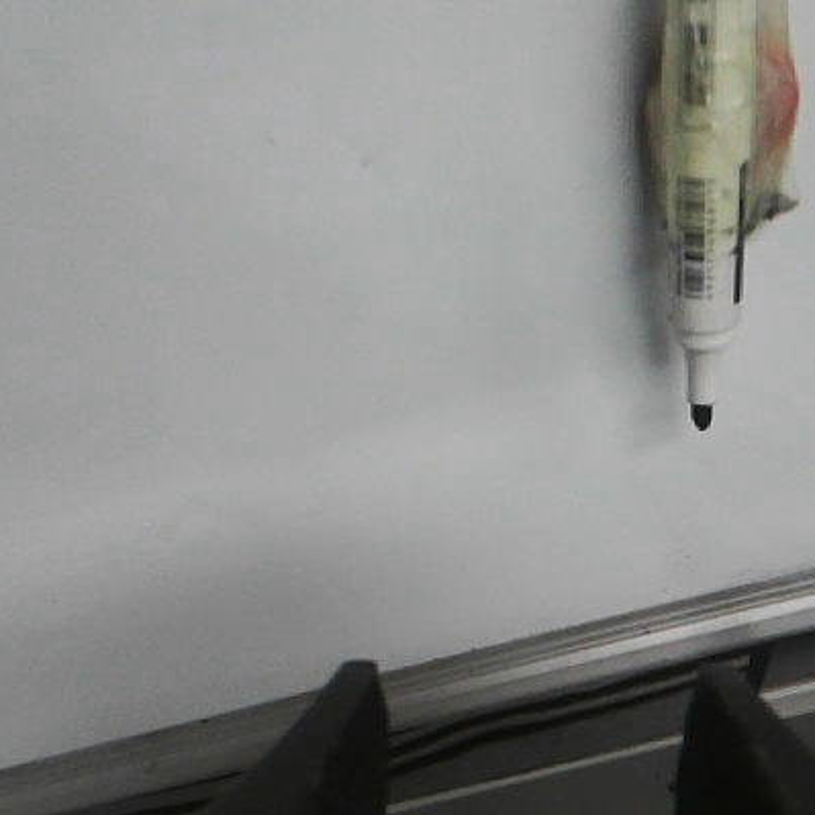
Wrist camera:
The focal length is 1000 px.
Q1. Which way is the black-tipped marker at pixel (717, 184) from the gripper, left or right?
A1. Easy: right.

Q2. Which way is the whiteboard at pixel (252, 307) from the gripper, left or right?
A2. Easy: left.

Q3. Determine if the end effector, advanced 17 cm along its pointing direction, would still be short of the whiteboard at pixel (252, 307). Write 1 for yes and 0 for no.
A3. 0

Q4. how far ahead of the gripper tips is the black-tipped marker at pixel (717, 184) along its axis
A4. About 9.9 cm, forward only.

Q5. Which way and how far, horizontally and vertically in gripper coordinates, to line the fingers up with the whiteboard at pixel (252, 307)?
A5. Go 5.6 cm left and 2.6 cm up.

